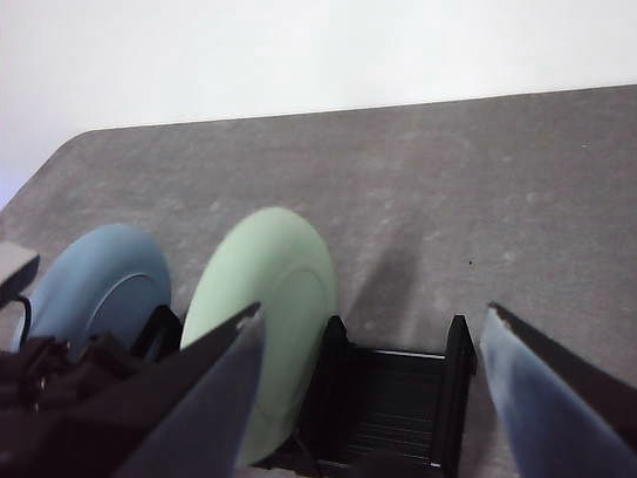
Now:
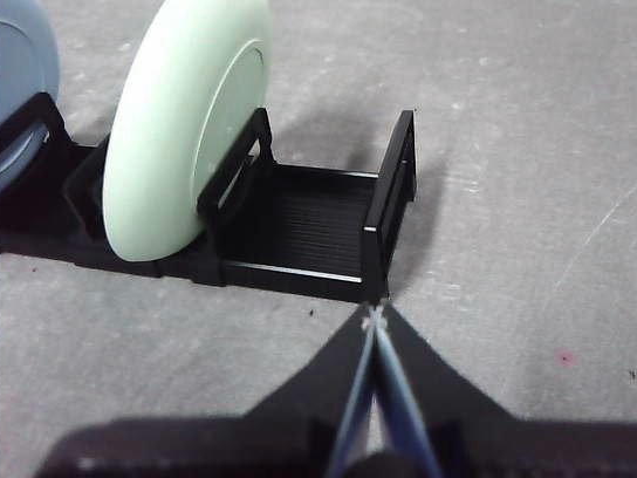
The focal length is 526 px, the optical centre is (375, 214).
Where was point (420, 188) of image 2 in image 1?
[481, 358]
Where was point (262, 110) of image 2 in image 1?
[336, 318]
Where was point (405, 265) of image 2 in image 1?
[474, 451]
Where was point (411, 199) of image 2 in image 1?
[474, 374]
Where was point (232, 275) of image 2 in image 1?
[327, 471]
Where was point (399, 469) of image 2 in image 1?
on the gripper
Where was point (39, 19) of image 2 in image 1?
[152, 255]
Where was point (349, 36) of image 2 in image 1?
[404, 176]
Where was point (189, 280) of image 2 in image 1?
[293, 472]
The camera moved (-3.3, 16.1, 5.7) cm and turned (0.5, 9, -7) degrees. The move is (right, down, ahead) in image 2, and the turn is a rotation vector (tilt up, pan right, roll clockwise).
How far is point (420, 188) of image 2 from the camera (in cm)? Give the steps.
In image 1: (481, 358)
Lens distortion: small
Without the rotation = (481, 358) rotated by (-0.5, -9, 7) degrees = (379, 367)
Shift in y = 367 - 188 = 179 px
Pixels from centre = 367 - 214 = 153 px
Depth = (focal length * move down - pixels from centre * move ahead) / shift = (526 * 16.1 - 153 * 5.7) / 179 = (8468.6 - 872.1) / 179 = 7596.5 / 179 = 42.4 cm
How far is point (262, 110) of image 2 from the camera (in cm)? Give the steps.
In image 1: (336, 318)
Lens distortion: small
Without the rotation = (336, 318) rotated by (-0.5, -9, 7) degrees = (238, 315)
Shift in y = 315 - 110 = 205 px
Pixels from centre = 315 - 214 = 101 px
Depth = (focal length * move down - pixels from centre * move ahead) / shift = (526 * 16.1 - 101 * 5.7) / 205 = (8468.6 - 575.7) / 205 = 7892.9 / 205 = 38.5 cm
